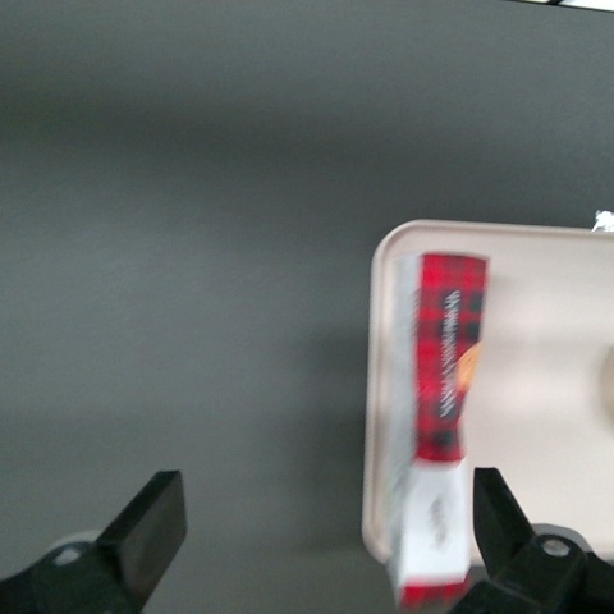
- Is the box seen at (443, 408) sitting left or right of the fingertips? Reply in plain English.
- My answer: right.
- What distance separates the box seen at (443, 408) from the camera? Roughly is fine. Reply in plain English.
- I'd estimate 28 cm.
